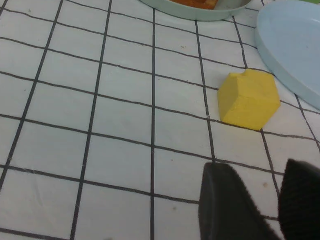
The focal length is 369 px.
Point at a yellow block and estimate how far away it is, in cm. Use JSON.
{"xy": [247, 98], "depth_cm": 29.4}
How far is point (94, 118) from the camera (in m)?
0.285
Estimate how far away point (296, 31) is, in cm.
46.0
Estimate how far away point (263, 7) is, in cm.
45.0
